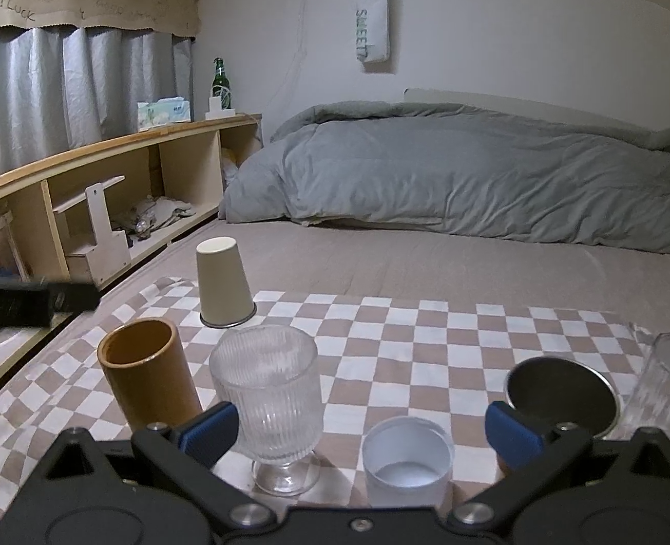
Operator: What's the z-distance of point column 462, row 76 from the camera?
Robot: 1.234m
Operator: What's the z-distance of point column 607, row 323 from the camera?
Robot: 0.445m
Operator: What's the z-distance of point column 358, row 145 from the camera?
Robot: 1.132m
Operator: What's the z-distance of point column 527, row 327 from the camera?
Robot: 0.458m
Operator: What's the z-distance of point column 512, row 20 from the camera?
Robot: 1.087m
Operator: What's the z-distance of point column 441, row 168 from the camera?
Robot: 1.052m
